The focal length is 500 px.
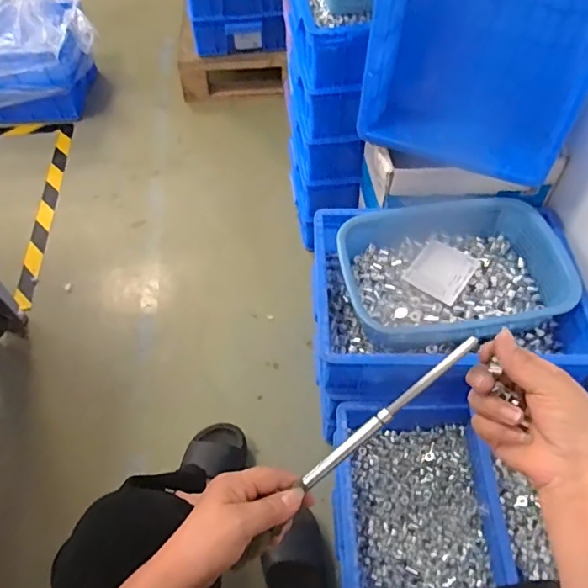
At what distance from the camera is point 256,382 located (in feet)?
3.395

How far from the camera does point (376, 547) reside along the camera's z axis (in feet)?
2.347

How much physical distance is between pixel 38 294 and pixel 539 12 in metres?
1.105

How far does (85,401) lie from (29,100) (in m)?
1.014

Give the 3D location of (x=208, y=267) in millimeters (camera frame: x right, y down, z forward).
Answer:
(-216, -62, 1261)

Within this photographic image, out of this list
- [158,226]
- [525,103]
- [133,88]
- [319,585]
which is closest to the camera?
[319,585]

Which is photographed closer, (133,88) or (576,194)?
(576,194)

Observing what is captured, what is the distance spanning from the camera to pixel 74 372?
101.0cm

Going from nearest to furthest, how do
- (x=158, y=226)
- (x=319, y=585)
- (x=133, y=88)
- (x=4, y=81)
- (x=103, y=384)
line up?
(x=319, y=585), (x=103, y=384), (x=158, y=226), (x=4, y=81), (x=133, y=88)

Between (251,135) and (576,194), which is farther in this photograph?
(251,135)

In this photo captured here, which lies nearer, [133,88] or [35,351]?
[35,351]

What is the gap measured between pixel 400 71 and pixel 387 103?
58mm

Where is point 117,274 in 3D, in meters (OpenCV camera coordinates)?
(-0.426, -0.044, 1.202)

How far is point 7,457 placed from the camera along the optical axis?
35.68 inches

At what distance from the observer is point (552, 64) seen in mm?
780

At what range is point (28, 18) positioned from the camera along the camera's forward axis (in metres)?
1.336

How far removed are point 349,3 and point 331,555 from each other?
0.902 m

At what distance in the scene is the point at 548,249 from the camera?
83.6 cm

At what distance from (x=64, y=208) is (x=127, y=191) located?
17.9 cm

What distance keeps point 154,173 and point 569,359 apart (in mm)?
1082

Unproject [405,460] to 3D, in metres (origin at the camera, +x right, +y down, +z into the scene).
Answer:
(0.180, 0.272, 0.805)

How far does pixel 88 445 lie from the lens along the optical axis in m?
0.915

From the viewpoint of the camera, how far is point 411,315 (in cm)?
78.0
